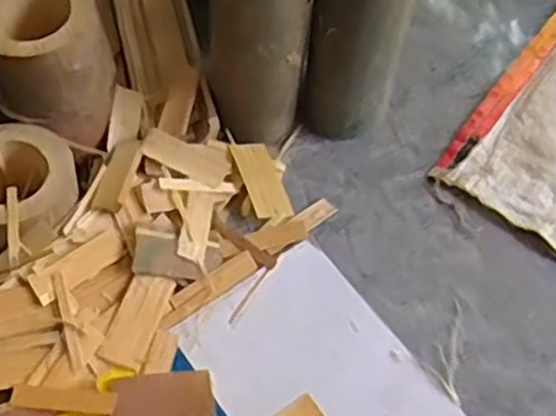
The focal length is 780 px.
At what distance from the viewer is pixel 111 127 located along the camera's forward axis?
68.1 cm

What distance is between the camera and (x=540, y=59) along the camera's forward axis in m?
0.789

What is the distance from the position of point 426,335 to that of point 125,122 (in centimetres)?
31.3

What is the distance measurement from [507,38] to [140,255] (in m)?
0.454

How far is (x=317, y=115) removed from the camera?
0.710 metres

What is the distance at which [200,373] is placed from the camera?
0.586 metres

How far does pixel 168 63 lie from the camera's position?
0.730 metres

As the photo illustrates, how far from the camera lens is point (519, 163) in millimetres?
718

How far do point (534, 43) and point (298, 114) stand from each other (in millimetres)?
272

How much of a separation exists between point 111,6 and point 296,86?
23.4 centimetres

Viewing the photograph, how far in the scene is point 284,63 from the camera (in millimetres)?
634

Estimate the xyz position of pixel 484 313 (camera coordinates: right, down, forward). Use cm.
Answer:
(16.5, 8.3, 63.7)

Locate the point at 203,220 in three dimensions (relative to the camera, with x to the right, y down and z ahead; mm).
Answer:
(-61, 9, 644)

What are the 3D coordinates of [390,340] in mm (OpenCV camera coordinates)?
(87, 100, 614)

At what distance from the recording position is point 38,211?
0.581 meters

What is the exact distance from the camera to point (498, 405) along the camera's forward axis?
600 millimetres

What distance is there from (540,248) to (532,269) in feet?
0.074

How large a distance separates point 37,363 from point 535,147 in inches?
18.48
